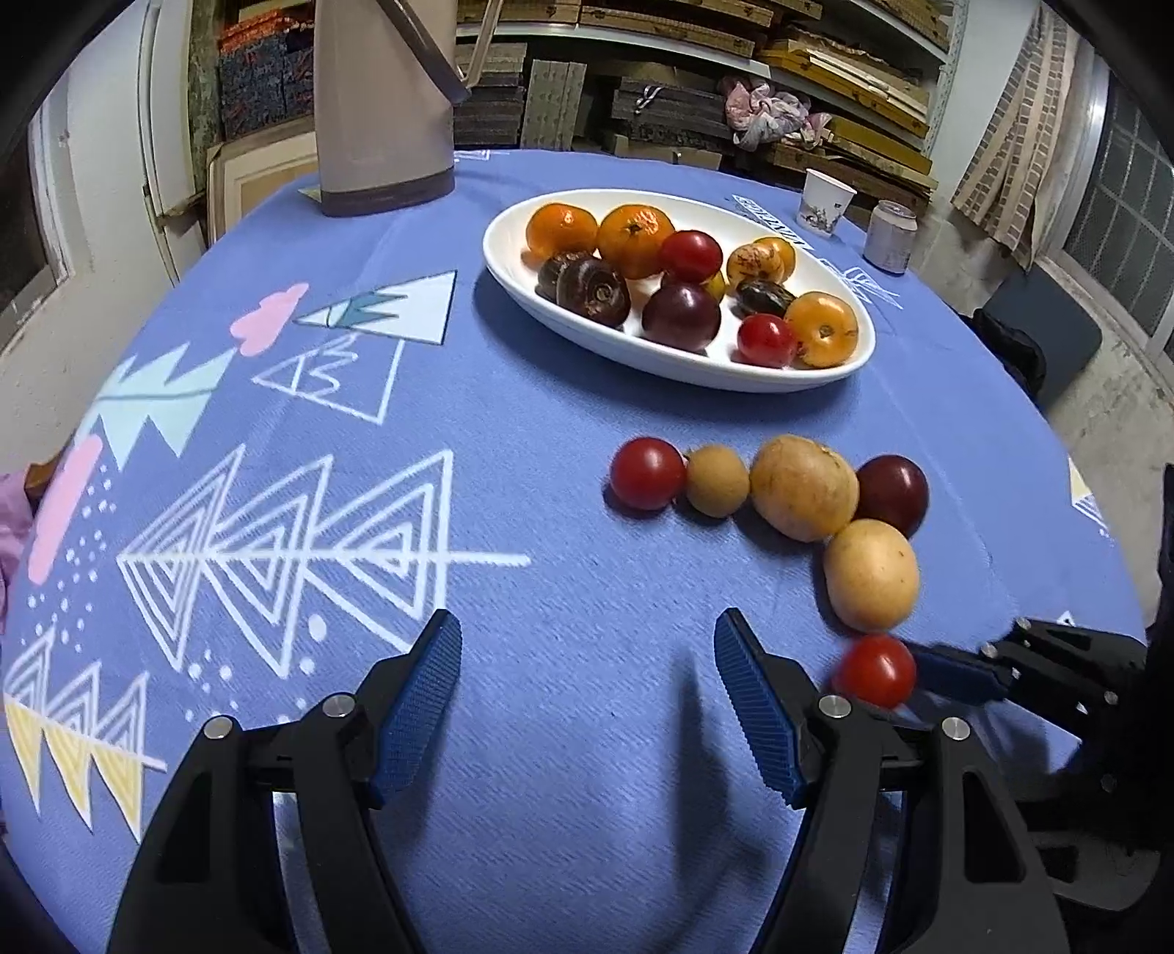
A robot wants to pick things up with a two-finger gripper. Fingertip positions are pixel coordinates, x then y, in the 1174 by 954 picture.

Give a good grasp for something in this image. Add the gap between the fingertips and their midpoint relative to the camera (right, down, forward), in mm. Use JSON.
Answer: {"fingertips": [[746, 550], [857, 514]], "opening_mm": 64, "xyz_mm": [87, 12, 164]}

